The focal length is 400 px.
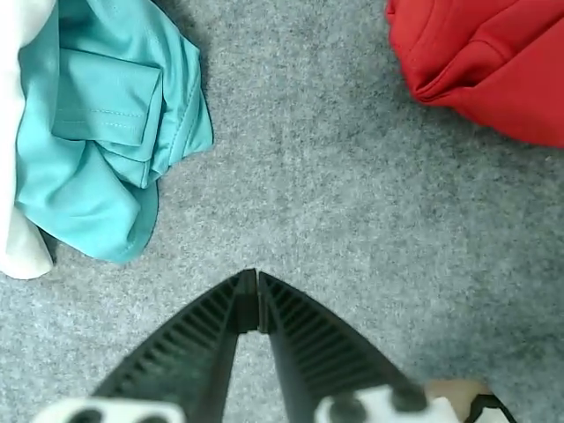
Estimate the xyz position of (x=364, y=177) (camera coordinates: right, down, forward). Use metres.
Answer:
(0.050, -0.021, 0.235)

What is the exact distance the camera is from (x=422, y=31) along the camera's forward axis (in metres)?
0.194

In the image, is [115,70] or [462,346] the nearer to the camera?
[115,70]

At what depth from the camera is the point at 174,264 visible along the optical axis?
0.853 feet

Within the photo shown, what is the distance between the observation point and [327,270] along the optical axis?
24.5 centimetres

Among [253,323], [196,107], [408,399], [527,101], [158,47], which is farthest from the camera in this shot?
[196,107]

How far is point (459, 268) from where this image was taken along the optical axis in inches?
9.26

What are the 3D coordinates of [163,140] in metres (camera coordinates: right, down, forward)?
(-0.068, -0.042, 0.231)

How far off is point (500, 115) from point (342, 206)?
0.094m

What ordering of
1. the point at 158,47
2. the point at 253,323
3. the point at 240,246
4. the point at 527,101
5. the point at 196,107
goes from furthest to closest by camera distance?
1. the point at 240,246
2. the point at 196,107
3. the point at 158,47
4. the point at 527,101
5. the point at 253,323

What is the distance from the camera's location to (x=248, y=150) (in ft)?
0.792

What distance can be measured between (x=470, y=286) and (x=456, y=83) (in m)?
0.117

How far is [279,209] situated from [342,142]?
0.180 ft

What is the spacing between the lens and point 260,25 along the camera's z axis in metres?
0.229

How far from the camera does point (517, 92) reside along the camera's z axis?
0.187 m

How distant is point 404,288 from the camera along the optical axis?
240 millimetres

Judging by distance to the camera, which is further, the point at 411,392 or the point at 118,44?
the point at 118,44

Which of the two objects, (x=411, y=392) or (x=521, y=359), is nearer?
(x=411, y=392)

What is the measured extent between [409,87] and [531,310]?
14.8cm

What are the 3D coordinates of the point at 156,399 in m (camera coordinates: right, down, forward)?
(-0.024, 0.036, 0.077)

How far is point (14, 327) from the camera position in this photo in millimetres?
284

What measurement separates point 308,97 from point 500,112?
0.100 meters

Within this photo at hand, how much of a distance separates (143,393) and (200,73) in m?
0.188
